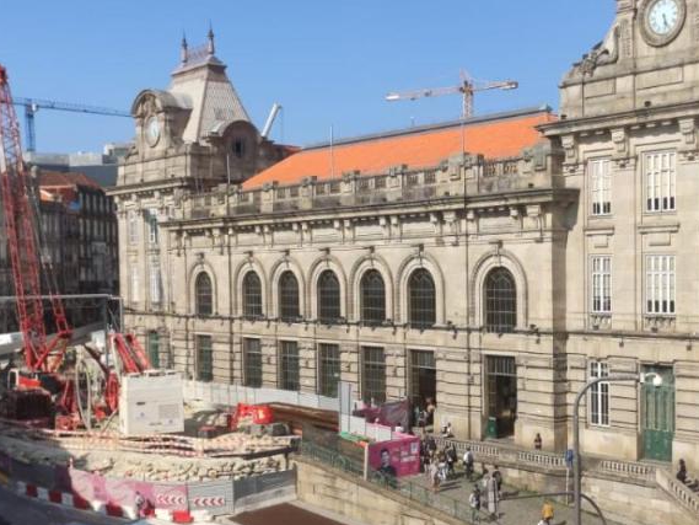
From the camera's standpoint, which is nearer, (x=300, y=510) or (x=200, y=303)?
(x=300, y=510)

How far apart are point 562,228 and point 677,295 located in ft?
23.6

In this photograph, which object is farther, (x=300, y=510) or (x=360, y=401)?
(x=360, y=401)

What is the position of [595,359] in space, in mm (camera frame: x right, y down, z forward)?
(11074, 4367, 47866)

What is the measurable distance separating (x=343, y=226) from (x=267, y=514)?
61.2 feet

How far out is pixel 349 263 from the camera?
6136 centimetres

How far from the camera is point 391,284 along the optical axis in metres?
58.4

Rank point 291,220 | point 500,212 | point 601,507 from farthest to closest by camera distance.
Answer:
point 291,220, point 500,212, point 601,507

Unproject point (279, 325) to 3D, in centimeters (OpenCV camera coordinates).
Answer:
(-425, 388, 6714)

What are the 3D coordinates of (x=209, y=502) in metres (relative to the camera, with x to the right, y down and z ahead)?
(-6.29, 10.83, 49.16)

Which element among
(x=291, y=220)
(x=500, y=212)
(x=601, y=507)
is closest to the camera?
(x=601, y=507)

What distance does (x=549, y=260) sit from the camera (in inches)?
1934

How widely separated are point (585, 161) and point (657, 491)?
15.1m

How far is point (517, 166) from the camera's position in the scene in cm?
5102

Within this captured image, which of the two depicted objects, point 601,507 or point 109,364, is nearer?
point 601,507

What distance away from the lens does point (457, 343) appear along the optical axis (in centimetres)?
5418

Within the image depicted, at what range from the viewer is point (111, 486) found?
50500 mm

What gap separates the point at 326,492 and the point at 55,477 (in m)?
13.6

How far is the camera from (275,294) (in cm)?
6782

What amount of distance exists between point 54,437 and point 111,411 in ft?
13.6

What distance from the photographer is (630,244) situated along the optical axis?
4607 centimetres

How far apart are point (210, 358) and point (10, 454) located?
1795 cm

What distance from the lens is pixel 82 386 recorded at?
68456mm
